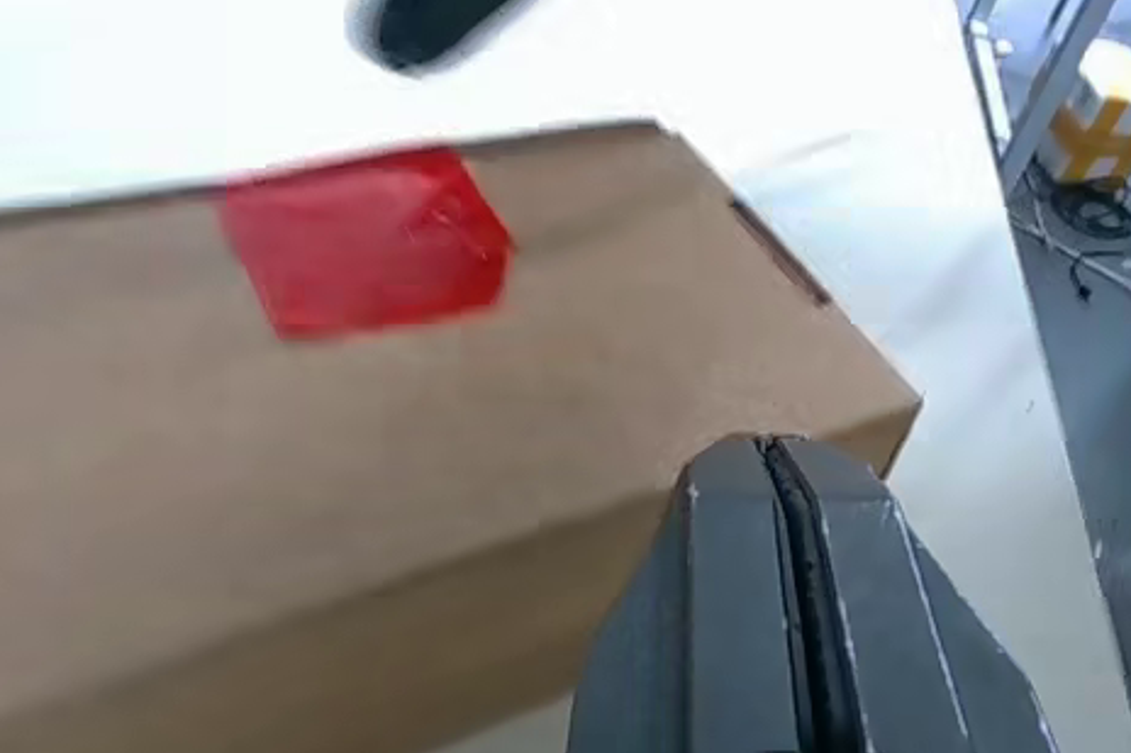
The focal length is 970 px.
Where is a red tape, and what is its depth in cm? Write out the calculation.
Location: (383, 242)
Opposite edges: (246, 268), (500, 220)
Size in the image = √((500 − 246)² + (268 − 220)²) = 258 px
Actual size ≈ 4.4 cm
Depth = focal length × actual size ÷ size in the image = 970 × 4.4 ÷ 258 = 16.5 cm
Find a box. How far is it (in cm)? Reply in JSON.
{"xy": [237, 566], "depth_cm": 11.9}
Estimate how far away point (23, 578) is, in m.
0.114
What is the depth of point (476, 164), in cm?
18.5
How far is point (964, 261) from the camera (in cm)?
29.4
